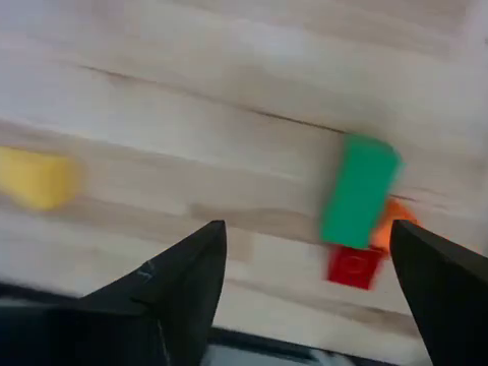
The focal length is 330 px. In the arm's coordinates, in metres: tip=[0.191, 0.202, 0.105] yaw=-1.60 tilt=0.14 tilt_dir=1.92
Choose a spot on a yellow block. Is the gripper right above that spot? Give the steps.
Yellow block: pixel (27, 175)
Going straight down, the gripper lands at: (324, 141)
Error right in the image ≈ -0.187 m
Error up in the image ≈ -0.021 m
Image right, in the arm's axes = (cos(yaw), sin(yaw)) = (cos(-1.60), sin(-1.60)) = (-0.029, -1.000)
Image up, in the arm's axes = (-sin(yaw), cos(yaw)) = (1.000, -0.029)
Move = error right × image right + error up × image up = -0.187 × (-0.029, -1.000) + (-0.021) × (1.000, -0.029) = (-0.016, 0.188) m
Goal = tip + move = (0.191, 0.202) + (-0.016, 0.188) = (0.175, 0.390) m
Distance to move = √((-0.016)² + 0.188²) = 0.189 m
Lined up (within 0.02 m)? 0.189 ≥ 0.02, so no
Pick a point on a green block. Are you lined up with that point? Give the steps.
Green block: pixel (360, 191)
Going straight down, the gripper lands at: (324, 141)
Error right in the image ≈ 0.022 m
Error up in the image ≈ -0.019 m
Image right, in the arm's axes = (cos(yaw), sin(yaw)) = (cos(-1.60), sin(-1.60)) = (-0.029, -1.000)
Image up, in the arm's axes = (-sin(yaw), cos(yaw)) = (1.000, -0.029)
Move = error right × image right + error up × image up = 0.022 × (-0.029, -1.000) + (-0.019) × (1.000, -0.029) = (-0.020, -0.021) m
Goal = tip + move = (0.191, 0.202) + (-0.020, -0.021) = (0.171, 0.181) m
Distance to move = √((-0.020)² + (-0.021)²) = 0.029 m
Lined up (within 0.02 m)? 0.029 ≥ 0.02, so no
